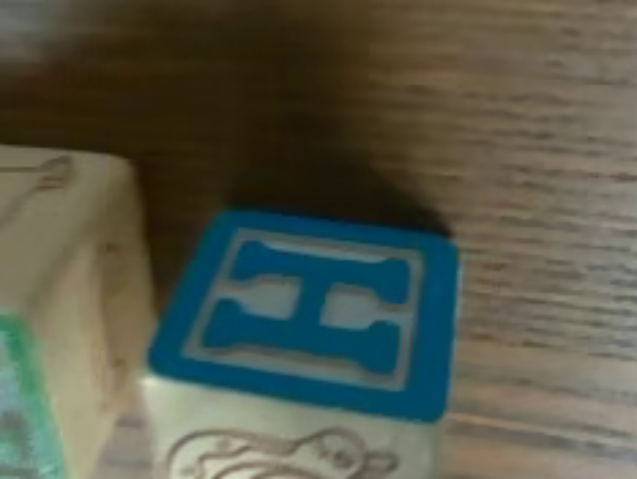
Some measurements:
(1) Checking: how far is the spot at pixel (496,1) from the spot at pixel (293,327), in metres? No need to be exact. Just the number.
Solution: 0.04
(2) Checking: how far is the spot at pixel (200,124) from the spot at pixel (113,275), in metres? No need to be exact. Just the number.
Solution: 0.02
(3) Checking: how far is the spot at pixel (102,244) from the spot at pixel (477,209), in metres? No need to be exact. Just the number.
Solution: 0.04
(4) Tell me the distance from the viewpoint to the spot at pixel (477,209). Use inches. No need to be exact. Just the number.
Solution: 4
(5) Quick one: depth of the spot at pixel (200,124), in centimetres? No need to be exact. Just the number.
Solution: 10
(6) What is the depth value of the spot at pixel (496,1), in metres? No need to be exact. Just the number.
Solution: 0.09
